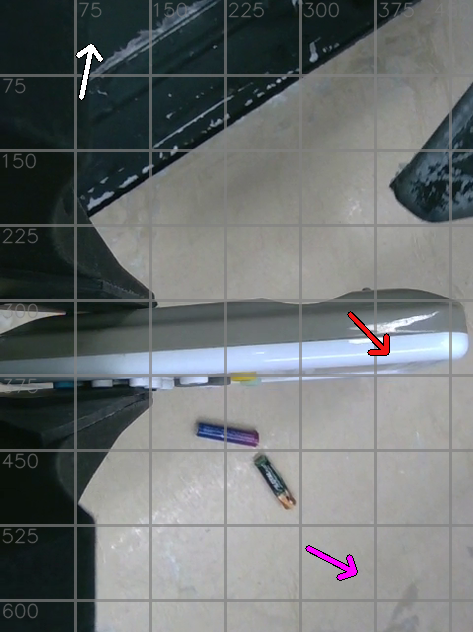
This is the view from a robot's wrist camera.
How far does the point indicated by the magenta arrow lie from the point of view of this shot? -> approximately 31.4cm
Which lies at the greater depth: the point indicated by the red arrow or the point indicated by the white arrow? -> the point indicated by the white arrow
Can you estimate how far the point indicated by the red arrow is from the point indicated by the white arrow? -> approximately 26.7cm
